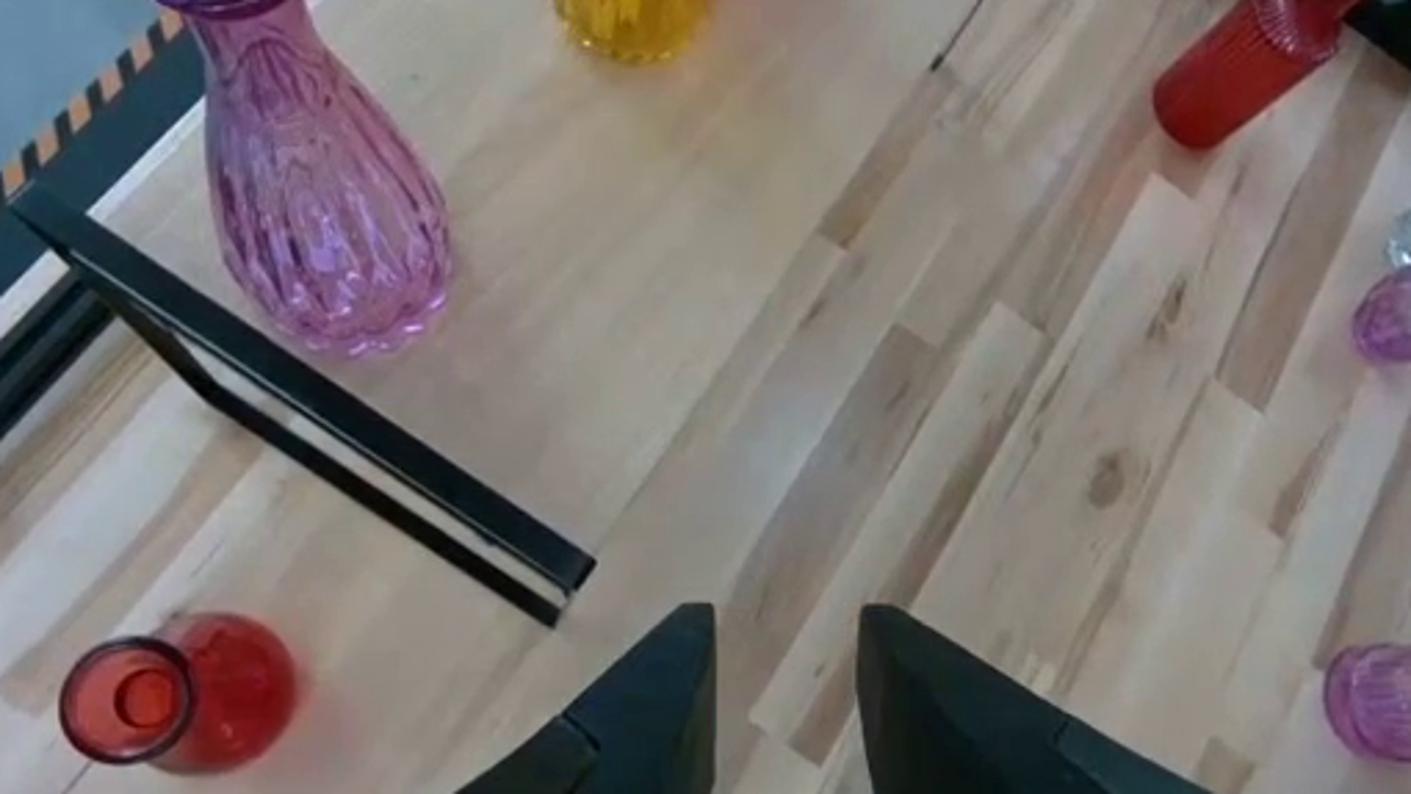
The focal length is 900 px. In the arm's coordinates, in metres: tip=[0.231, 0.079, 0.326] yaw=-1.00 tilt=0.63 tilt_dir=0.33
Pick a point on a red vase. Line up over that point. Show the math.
Red vase: pixel (175, 695)
Where the gripper would land: (619, 704)
Error right in the picture ≈ -0.163 m
Error up in the picture ≈ 0.000 m
Picture right, in the arm's axes = (cos(yaw), sin(yaw)) = (cos(-1.00), sin(-1.00)) = (0.540, -0.841)
Picture up, in the arm's axes = (-sin(yaw), cos(yaw)) = (0.841, 0.540)
Move = error right * picture right + error up * picture up = -0.163 * (0.540, -0.841) + 0.000 * (0.841, 0.540) = (-0.088, 0.137) m
Goal = tip + move = (0.231, 0.079) + (-0.088, 0.137) = (0.143, 0.216) m
Length of the move = sqrt((-0.088)^2 + 0.137^2) = 0.163 m
Already lined up (within 0.02 m)? 0.163 >= 0.02, so no
